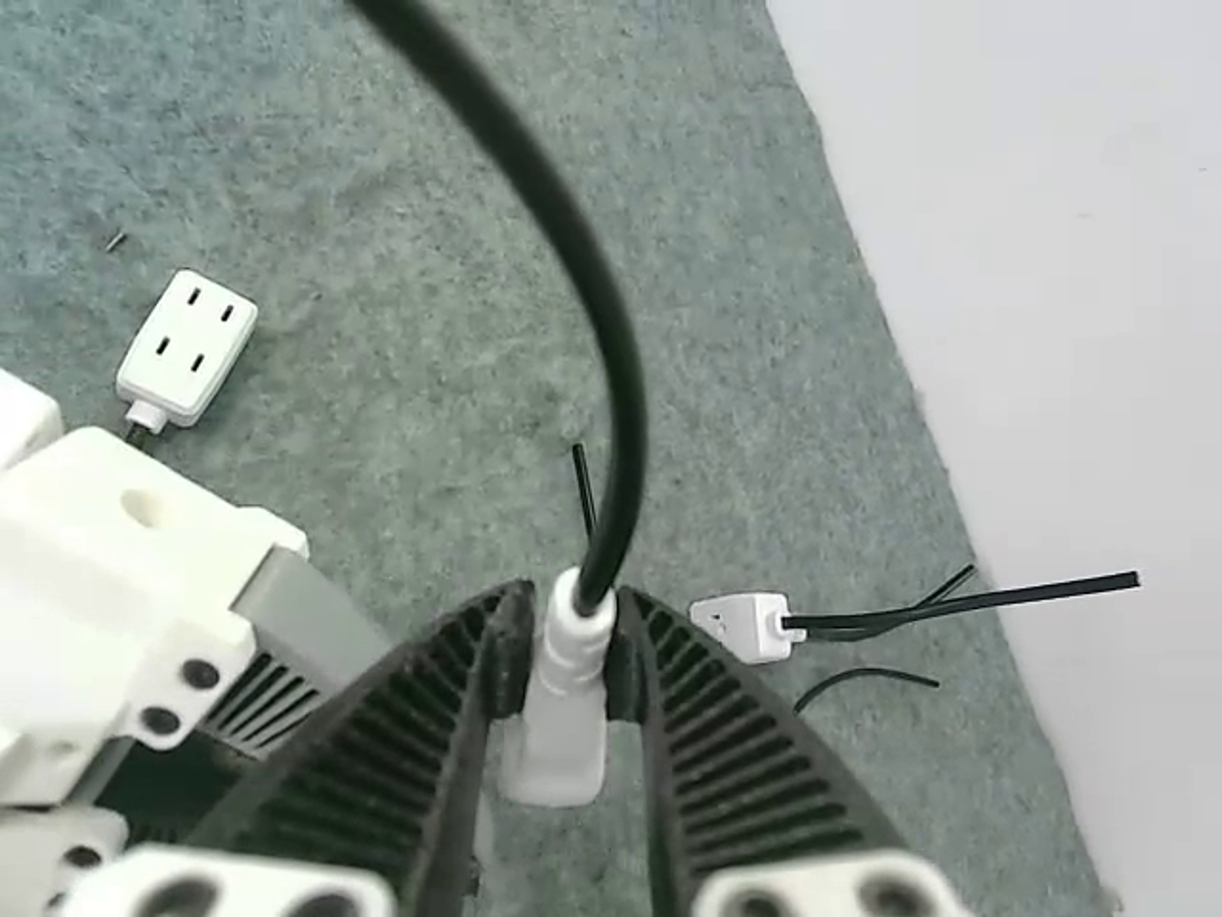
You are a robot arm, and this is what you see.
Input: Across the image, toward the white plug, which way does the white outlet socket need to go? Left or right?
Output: right
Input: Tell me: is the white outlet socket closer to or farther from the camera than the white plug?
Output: farther
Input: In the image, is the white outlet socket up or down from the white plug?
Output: up
